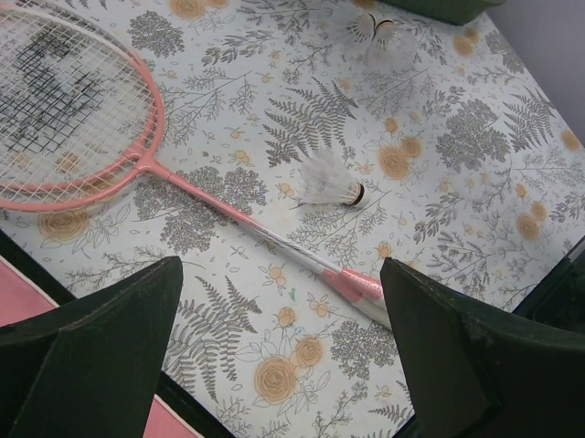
(1) How much is the distance from the white shuttlecock near 372,41 to the racket near 82,109, in m? Round it. Digits only.
Solution: 0.38
(2) The white shuttlecock near 372,41 length, in m? Round it. Digits only.
Solution: 0.13
